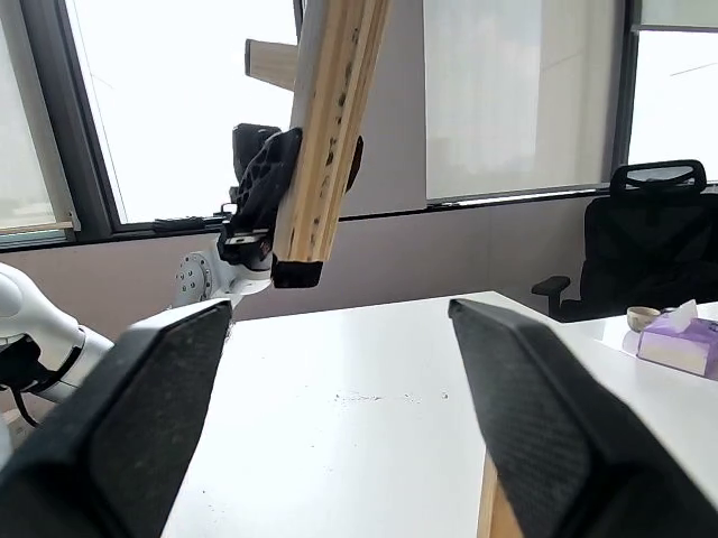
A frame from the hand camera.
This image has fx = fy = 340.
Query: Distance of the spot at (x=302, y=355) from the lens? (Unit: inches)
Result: 28in
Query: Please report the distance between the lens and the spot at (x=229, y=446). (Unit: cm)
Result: 47cm
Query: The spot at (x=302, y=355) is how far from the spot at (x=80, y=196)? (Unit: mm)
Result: 1235mm
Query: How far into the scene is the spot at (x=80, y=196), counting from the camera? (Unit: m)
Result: 1.32m
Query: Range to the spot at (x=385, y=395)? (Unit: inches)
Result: 22in
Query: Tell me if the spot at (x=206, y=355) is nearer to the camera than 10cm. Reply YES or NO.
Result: YES
